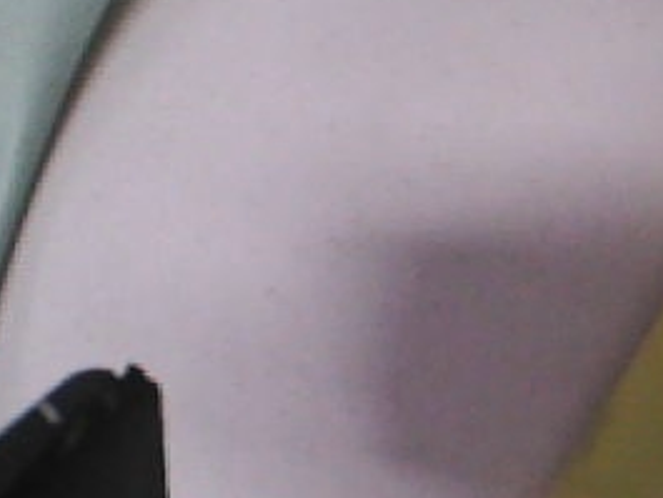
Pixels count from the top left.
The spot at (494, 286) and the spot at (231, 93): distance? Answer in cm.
around 4.5 cm
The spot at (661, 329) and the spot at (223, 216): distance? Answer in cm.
around 6.2 cm
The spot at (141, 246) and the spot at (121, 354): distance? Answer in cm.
around 1.5 cm
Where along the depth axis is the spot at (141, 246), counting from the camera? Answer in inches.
around 7.0 in
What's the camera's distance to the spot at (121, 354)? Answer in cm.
around 17.9 cm
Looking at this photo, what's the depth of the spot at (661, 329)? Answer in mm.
around 149 mm
